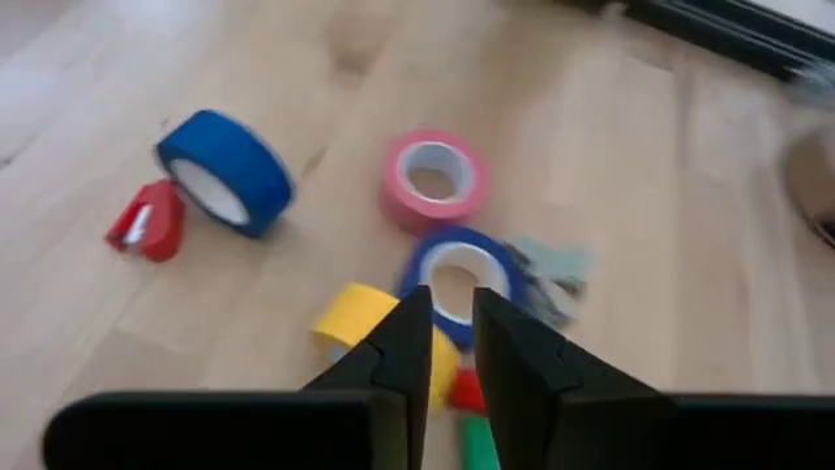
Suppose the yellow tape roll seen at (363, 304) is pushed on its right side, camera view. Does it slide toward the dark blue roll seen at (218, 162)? yes
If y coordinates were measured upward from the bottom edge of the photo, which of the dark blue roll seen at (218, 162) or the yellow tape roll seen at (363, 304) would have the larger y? the dark blue roll
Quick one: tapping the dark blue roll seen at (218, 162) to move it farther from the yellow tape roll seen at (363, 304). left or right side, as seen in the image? right
